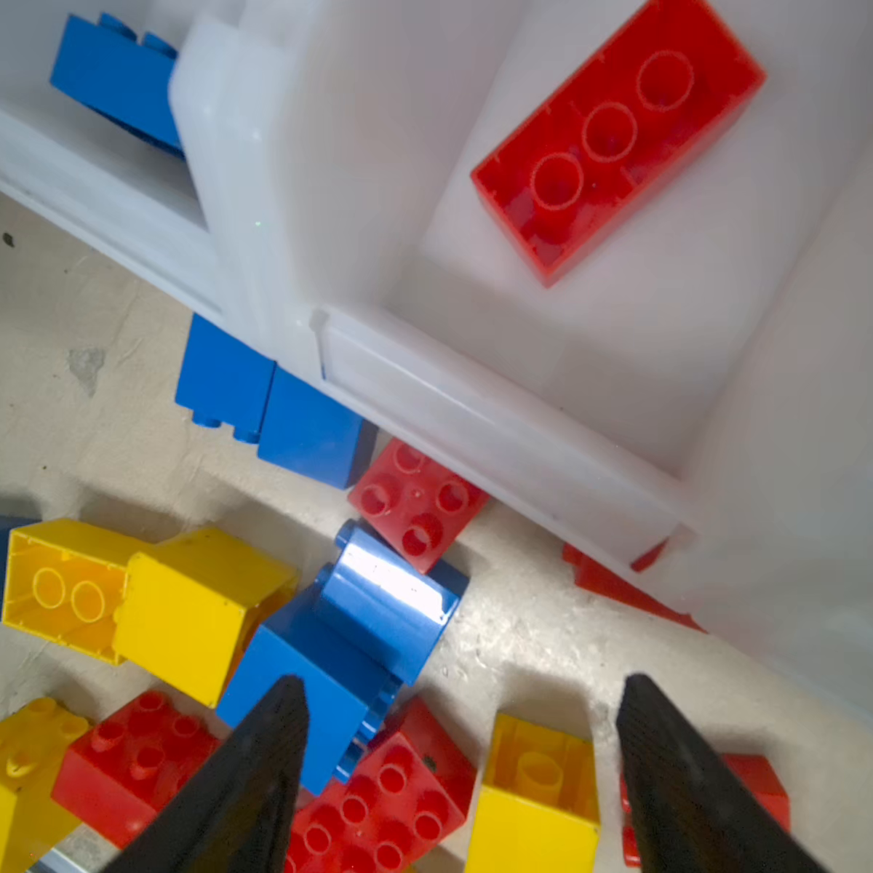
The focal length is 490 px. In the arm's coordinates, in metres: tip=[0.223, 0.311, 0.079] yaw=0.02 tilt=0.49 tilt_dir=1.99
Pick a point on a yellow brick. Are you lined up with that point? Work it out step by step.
Yellow brick: pixel (535, 794)
Going straight down, the gripper lands at: (500, 590)
Error right in the picture ≈ 0.012 m
Error up in the picture ≈ -0.043 m
Picture right, in the arm's axes = (cos(yaw), sin(yaw)) = (cos(0.02), sin(0.02)) = (1.000, 0.020)
Picture up, in the arm's axes = (-sin(yaw), cos(yaw)) = (-0.020, 1.000)
Move = error right * picture right + error up * picture up = 0.012 * (1.000, 0.020) + (-0.043) * (-0.020, 1.000) = (0.013, -0.043) m
Goal = tip + move = (0.223, 0.311) + (0.013, -0.043) = (0.236, 0.268) m
Distance to move = sqrt(0.013^2 + (-0.043)^2) = 0.045 m
Lined up (within 0.02 m)? 0.045 >= 0.02, so no
